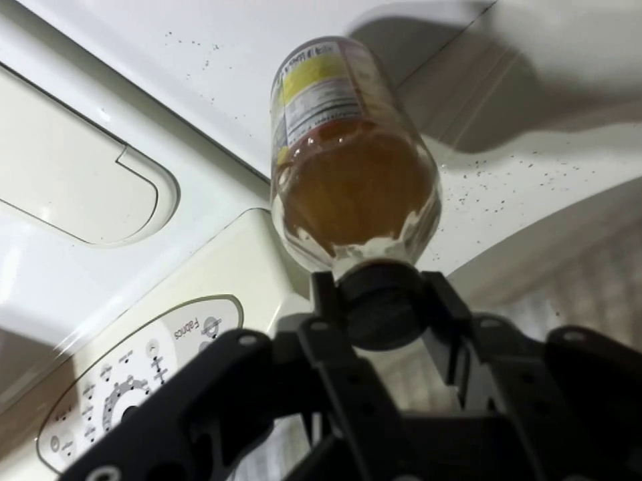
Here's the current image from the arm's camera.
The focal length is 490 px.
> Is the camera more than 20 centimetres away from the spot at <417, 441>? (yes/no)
no
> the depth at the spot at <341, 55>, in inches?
9.5 inches
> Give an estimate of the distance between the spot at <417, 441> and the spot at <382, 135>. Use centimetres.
12.9 centimetres
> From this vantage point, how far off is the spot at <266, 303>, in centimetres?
41.7 centimetres
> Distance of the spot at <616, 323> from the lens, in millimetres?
536 millimetres
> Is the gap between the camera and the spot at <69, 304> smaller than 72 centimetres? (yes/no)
yes
